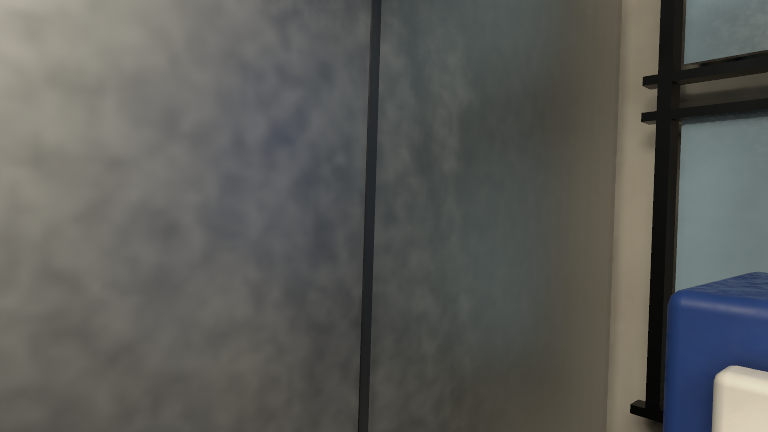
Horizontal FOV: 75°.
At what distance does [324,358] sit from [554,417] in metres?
1.160

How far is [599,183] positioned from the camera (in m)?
2.092

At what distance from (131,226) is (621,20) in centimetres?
216.6

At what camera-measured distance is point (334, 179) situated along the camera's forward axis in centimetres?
117.0

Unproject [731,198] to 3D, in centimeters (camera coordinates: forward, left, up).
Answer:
(175.1, -122.1, 6.2)

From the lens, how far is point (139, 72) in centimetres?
87.8

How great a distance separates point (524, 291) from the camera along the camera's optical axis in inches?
68.16

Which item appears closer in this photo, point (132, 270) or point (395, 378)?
point (132, 270)

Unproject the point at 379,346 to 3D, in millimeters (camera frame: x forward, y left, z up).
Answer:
(1282, 12, -336)

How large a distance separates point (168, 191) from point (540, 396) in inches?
59.21

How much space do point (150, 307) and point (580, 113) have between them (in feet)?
5.568

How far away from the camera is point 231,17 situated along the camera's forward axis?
0.989m

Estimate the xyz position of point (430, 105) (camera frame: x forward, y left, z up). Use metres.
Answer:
(1.383, -0.129, 0.307)

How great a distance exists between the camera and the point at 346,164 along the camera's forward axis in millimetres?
1192

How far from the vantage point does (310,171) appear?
3.689 ft

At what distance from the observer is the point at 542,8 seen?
1753mm

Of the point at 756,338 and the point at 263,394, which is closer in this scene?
the point at 756,338

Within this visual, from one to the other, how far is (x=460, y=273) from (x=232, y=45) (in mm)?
892

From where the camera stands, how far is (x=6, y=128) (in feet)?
2.478

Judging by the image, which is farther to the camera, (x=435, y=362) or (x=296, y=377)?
(x=435, y=362)

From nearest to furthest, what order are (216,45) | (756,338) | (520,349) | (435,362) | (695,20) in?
1. (756,338)
2. (216,45)
3. (435,362)
4. (520,349)
5. (695,20)

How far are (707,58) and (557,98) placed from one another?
0.554 metres

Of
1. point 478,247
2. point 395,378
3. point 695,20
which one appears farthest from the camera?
point 695,20
